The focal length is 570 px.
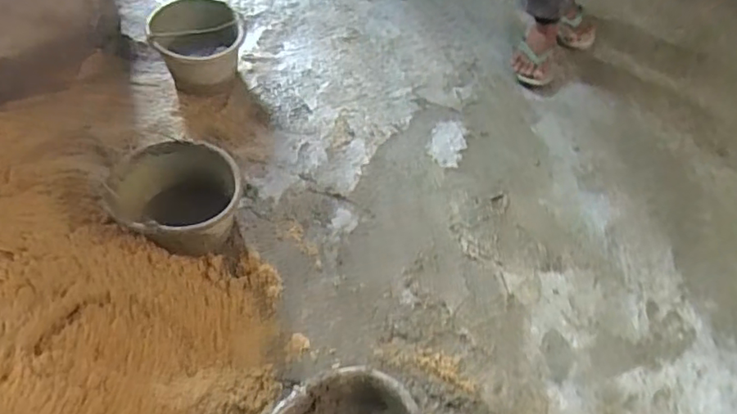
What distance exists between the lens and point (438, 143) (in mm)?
1431

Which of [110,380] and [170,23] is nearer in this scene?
[110,380]

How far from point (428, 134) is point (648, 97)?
0.60 meters

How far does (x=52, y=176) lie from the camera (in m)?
1.33

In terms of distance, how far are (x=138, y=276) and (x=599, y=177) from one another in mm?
1037

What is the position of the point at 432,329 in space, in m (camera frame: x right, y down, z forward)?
(0.127, 0.241, 1.129)

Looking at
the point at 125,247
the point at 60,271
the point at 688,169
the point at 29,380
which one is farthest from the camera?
the point at 688,169

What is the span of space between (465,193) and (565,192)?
231 millimetres

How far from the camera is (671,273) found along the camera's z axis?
3.962 ft

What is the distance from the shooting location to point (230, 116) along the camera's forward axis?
151.0 centimetres

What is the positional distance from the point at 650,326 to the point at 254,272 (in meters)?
0.81

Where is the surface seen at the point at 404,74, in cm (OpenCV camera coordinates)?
(10.0, -36.3, 156.4)

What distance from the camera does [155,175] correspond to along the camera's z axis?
120.0 centimetres

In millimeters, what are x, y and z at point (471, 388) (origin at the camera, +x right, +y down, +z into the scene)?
(190, 335, 1057)

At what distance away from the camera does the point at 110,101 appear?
1.43 m

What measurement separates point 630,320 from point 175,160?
97.6 cm

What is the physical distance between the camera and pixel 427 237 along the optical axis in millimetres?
1258

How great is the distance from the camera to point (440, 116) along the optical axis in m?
1.49

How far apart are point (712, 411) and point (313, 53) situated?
1264 mm

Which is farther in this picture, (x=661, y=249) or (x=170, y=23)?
(x=170, y=23)

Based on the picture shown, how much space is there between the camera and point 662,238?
49.25 inches

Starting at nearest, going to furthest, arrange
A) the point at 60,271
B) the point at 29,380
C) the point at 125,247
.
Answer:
the point at 29,380
the point at 60,271
the point at 125,247

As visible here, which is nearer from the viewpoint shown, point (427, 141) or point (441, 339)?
point (441, 339)
